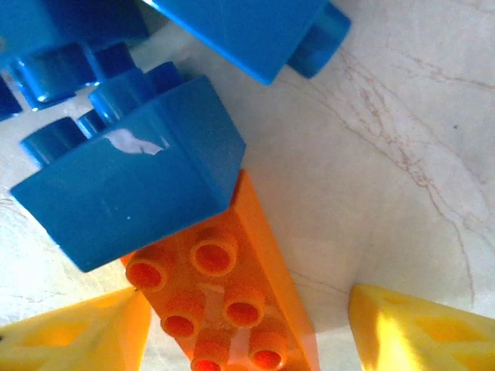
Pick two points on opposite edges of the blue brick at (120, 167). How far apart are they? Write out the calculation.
Physical size ≈ 4.1 cm
Endpoints: (31, 213), (227, 114)
Apparent size = sqrt((227 - 31)^2 + (213 - 114)^2) = 220 px
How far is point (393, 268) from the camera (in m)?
0.09
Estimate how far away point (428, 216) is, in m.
0.08
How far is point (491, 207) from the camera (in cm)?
7.4
